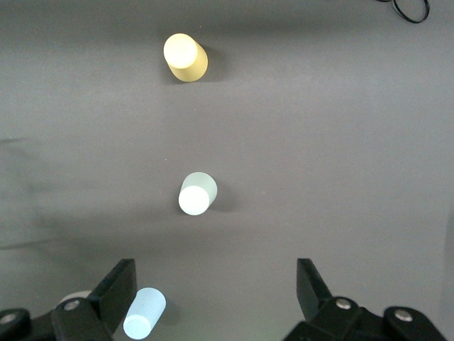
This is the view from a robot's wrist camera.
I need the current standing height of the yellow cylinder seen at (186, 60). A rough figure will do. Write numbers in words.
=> nine centimetres
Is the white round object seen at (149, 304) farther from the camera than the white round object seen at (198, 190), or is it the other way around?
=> the white round object seen at (149, 304)
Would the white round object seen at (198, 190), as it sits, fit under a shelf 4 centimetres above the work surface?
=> no
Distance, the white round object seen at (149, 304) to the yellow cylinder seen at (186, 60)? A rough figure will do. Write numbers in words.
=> fifty centimetres
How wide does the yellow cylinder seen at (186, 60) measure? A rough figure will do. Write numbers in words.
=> six centimetres
